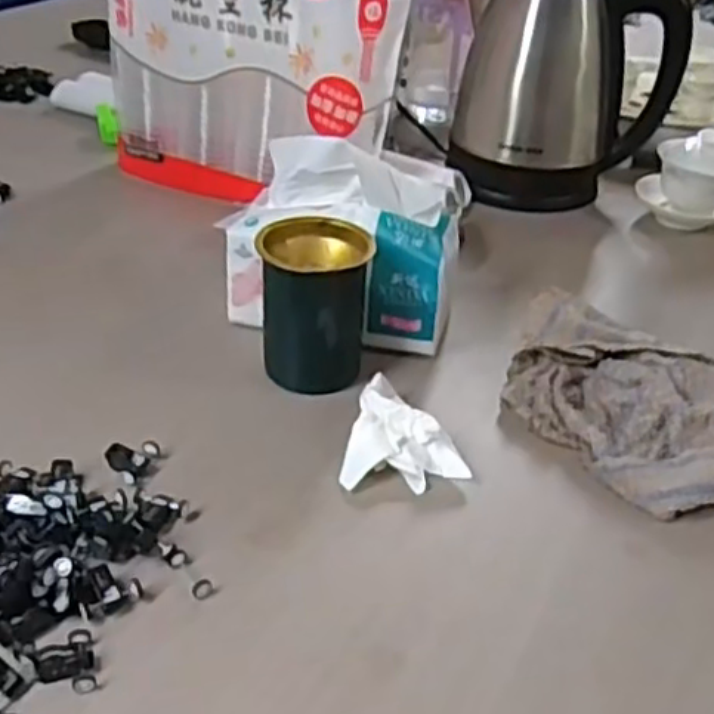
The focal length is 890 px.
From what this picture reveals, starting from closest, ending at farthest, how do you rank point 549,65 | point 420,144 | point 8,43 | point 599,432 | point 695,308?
point 599,432 < point 695,308 < point 549,65 < point 420,144 < point 8,43

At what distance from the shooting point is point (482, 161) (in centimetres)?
89.9

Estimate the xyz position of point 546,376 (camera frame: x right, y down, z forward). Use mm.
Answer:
(130, 14, 605)

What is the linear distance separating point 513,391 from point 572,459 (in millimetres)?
66

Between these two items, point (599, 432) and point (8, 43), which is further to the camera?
point (8, 43)

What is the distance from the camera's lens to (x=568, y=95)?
87.2cm

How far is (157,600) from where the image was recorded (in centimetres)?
45.7

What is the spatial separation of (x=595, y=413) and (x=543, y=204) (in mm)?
378

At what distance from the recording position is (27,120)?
1006mm

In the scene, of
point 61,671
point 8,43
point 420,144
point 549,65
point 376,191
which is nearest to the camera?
point 61,671

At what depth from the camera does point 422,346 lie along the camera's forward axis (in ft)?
2.152

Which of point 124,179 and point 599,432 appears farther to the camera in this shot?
point 124,179

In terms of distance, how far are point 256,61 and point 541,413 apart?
1.352 feet

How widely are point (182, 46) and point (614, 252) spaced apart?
43.1 centimetres

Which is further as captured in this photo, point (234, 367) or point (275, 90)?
point (275, 90)

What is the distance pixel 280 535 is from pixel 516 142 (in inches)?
20.84

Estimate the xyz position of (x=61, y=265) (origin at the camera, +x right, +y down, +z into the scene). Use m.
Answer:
(-0.234, -0.071, 0.720)

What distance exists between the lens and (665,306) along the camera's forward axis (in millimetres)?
769

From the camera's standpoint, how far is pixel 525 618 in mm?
462

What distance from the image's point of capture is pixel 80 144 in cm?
96.8

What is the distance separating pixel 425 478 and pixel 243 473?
0.371 feet

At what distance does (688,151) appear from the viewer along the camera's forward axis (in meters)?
0.856

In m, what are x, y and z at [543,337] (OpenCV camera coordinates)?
(0.131, -0.013, 0.625)
